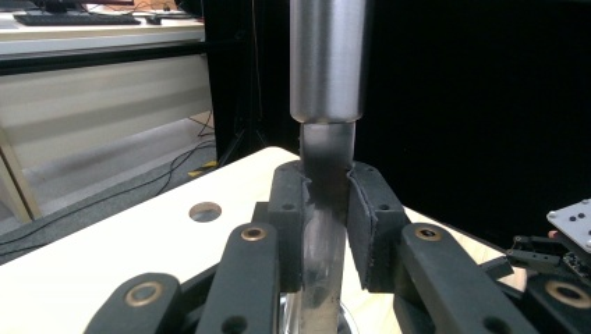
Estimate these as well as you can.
In this photo, of pixel [435, 259] and pixel [212, 219], the one closer to the camera is pixel [435, 259].
Of pixel [428, 253] and pixel [261, 130], the one farther from the camera is pixel [261, 130].
Ranking pixel [134, 39] and pixel [55, 196] by depth, the farther comes out as pixel [55, 196].
